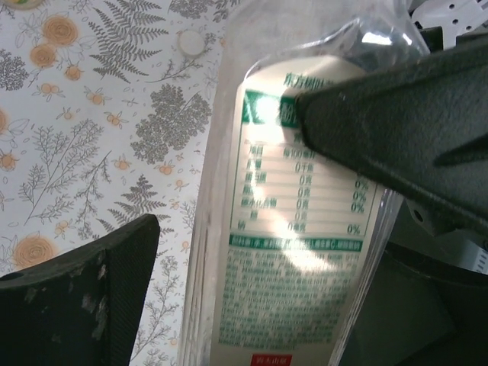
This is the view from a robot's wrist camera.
If someone pokes the left side of the white cap seen at column 191, row 41 from the camera's perspective, does it slide farther or closer with respect to the bottle seen at column 292, row 229? closer
Reading the image from left to right, which do you come to first, the white cap seen at column 191, row 41 or the bottle seen at column 292, row 229? the white cap
Sorting objects by depth in ascending order, with depth measured from the camera, which comes first, the white cap seen at column 191, row 41 or the bottle seen at column 292, row 229? the bottle
